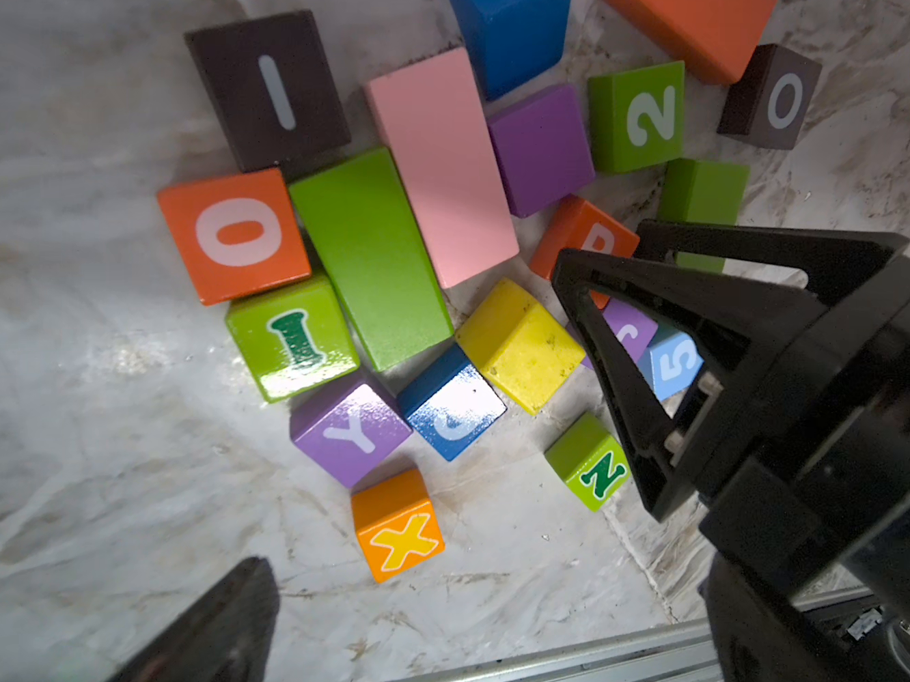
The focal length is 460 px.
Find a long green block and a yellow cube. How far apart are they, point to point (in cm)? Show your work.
Long green block: pixel (351, 203), depth ≈ 12.8 cm
Yellow cube: pixel (515, 343), depth ≈ 14.8 cm
Offset in the image plane ≈ 6.0 cm
Depth offset = 14.8 - 12.8 = 2.0 cm
Distance = √(offset in the image plane² + depth offset²) = √(6.0² + 2.0²) = 6.3 cm
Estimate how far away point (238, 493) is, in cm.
16.1
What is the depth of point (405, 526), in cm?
17.0
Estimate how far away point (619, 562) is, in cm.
26.4
